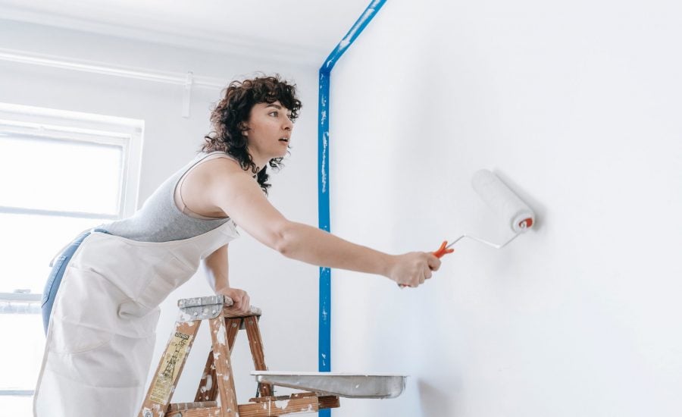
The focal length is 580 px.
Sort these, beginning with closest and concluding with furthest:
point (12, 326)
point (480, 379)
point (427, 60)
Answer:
1. point (480, 379)
2. point (427, 60)
3. point (12, 326)

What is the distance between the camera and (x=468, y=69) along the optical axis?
4.46 ft

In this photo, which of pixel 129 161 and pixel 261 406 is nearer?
pixel 261 406

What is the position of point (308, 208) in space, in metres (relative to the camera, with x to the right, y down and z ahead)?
(-0.13, 0.00, 2.26)

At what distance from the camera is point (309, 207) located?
226 cm

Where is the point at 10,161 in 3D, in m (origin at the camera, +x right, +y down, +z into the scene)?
(-1.18, -0.17, 2.08)

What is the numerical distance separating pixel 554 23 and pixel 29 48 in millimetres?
1806

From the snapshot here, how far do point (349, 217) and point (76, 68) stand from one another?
1106 mm

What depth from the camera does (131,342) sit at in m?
1.43

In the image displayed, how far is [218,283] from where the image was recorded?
5.47ft

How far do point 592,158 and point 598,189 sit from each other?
56mm

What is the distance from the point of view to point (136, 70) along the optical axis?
6.92ft

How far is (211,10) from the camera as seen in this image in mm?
2066

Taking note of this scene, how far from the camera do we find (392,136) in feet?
5.66

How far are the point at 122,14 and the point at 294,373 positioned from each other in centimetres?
152

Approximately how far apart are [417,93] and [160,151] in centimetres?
103

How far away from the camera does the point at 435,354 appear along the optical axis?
4.57 feet

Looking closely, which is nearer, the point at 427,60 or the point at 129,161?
the point at 427,60

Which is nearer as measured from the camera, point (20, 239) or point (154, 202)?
point (154, 202)

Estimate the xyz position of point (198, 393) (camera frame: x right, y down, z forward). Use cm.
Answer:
(-37, 49, 153)

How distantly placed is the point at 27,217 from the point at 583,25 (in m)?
1.87

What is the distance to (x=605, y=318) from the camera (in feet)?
3.01

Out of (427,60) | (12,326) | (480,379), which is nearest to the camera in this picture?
(480,379)
